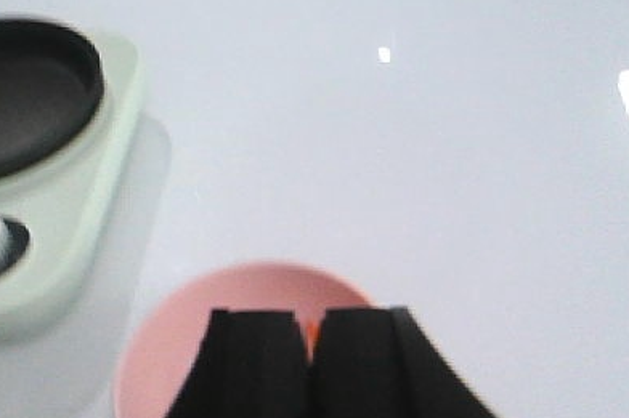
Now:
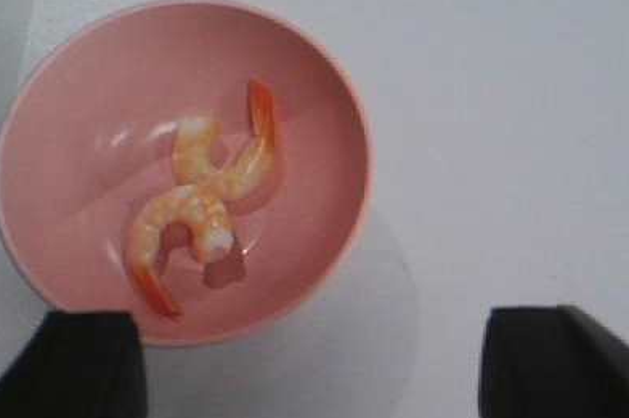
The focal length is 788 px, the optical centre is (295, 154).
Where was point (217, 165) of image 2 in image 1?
hidden
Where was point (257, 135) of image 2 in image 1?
hidden
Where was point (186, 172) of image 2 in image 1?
hidden
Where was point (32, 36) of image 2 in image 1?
[136, 301]
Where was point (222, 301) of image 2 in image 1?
out of view
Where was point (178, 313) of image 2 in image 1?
out of view
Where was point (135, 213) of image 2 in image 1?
out of view
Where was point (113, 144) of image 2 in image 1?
hidden
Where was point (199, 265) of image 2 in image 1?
out of view
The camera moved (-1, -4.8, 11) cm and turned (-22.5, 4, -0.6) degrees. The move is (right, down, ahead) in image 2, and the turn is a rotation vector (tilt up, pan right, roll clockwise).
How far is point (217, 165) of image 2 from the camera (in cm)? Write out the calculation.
Same point in image 1: hidden, so can't triangulate
Depth by eye ≈ 33.2 cm
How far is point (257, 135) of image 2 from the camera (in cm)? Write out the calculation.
Same point in image 1: hidden, so can't triangulate
Depth by eye ≈ 33.1 cm
